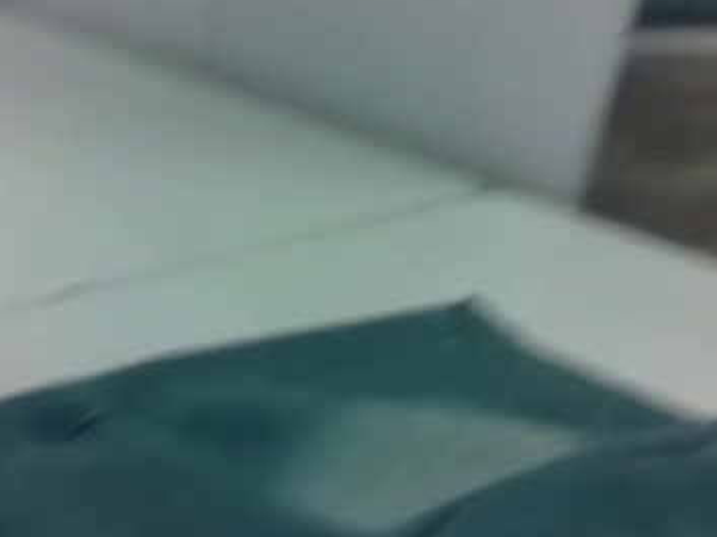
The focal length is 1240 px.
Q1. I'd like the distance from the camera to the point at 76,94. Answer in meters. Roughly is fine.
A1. About 1.01 meters

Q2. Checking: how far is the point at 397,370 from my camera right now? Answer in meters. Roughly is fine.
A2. About 0.61 meters

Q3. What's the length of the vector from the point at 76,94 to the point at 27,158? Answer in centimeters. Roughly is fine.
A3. About 20 centimeters

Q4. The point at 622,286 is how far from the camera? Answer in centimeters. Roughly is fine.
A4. About 84 centimeters

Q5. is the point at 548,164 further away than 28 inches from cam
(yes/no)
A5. Yes

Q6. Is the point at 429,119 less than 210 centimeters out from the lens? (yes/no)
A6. Yes

